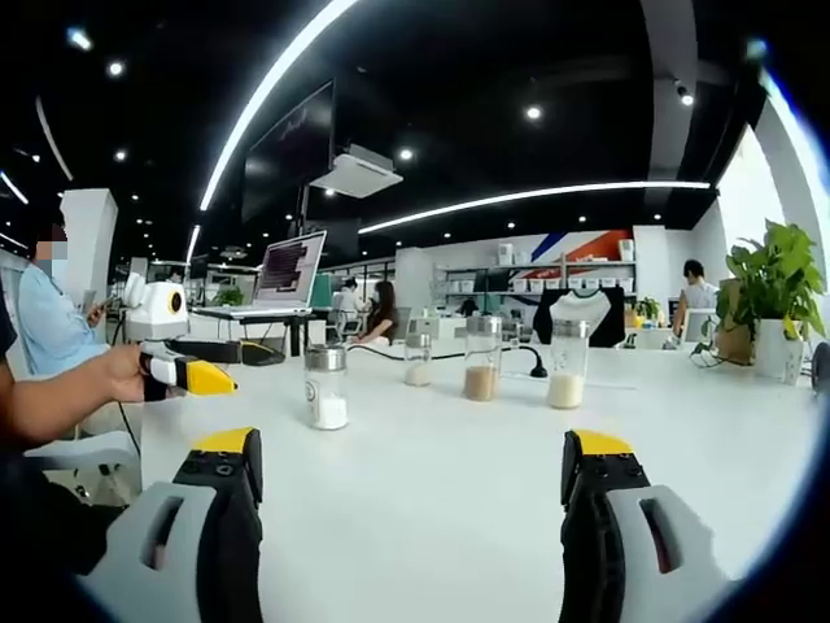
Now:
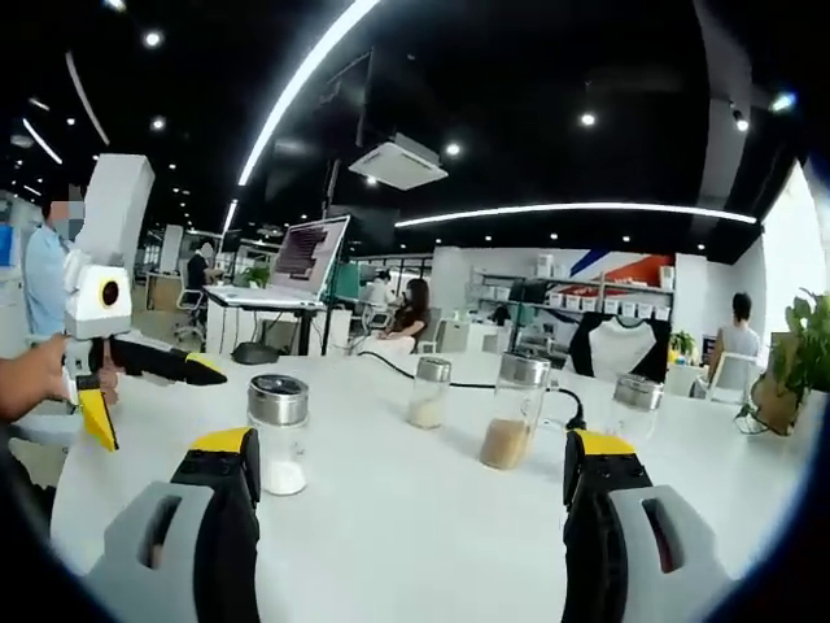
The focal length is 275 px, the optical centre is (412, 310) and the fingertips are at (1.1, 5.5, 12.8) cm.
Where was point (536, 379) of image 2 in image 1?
[493, 329]
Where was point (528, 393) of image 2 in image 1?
[490, 342]
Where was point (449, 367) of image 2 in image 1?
[429, 339]
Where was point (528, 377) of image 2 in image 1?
[487, 328]
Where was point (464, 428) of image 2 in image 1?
[448, 382]
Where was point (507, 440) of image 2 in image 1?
[482, 378]
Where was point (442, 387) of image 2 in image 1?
[427, 355]
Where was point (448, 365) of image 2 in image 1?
[430, 335]
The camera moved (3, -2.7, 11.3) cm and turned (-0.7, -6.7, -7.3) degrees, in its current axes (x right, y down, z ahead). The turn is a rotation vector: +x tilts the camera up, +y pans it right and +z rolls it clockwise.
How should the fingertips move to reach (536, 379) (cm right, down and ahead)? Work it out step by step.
Same point in image 1: (493, 329)
Lens distortion: too large to triangulate
Estimated depth ≈ 24.1 cm
Right of the camera ≈ 12.0 cm
Down from the camera ≈ 6.7 cm
From the fingertips = (right, down, depth) - fingertips = (12.0, 6.7, 24.1) - (1.1, 5.5, 12.8) = (10.9, 1.2, 11.3) cm
Would the fingertips close on that exact spot? no
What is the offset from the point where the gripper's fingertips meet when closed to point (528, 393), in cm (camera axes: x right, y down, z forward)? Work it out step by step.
Same point in image 1: (490, 342)
Lens distortion: too large to triangulate
Estimated depth ≈ 24.1 cm
Right of the camera ≈ 11.3 cm
Down from the camera ≈ 8.1 cm
From the fingertips = (right, down, depth) - fingertips = (11.3, 8.1, 24.1) - (1.1, 5.5, 12.8) = (10.2, 2.6, 11.3) cm
Would the fingertips close on that exact spot? no
